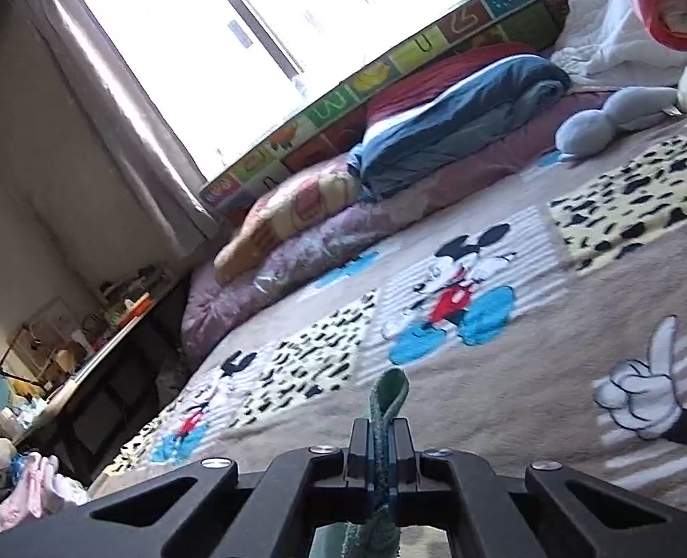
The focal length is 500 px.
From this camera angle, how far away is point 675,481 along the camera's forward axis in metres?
0.238

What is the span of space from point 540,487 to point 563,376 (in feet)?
1.186

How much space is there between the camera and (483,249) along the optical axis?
76.3 cm

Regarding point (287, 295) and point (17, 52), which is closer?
point (287, 295)

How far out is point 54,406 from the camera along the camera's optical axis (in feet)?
4.138

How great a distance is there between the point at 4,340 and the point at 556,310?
2.130m

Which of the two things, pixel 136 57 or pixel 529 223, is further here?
pixel 136 57

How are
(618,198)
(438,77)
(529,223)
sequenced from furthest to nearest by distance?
1. (438,77)
2. (529,223)
3. (618,198)

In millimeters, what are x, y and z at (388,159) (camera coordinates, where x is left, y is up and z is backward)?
(-106, 288, -1172)

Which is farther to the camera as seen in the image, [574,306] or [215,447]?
[215,447]

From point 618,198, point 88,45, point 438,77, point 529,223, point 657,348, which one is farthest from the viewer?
point 88,45

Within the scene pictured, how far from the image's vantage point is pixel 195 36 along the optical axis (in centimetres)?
167.2

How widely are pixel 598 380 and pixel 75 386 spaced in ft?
4.817

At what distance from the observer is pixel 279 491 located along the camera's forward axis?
77 millimetres

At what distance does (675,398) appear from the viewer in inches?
11.44

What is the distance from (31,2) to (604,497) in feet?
7.663

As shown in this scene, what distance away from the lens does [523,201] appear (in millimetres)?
826

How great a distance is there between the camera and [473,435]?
1.341 feet

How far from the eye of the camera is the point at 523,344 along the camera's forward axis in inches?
18.75

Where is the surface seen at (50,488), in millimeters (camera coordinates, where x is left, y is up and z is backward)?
(409, -277, -550)

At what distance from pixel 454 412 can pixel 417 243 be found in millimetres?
585

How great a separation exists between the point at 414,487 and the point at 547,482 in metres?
0.026

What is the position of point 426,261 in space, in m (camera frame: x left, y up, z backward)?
(-0.147, 0.033, -0.874)
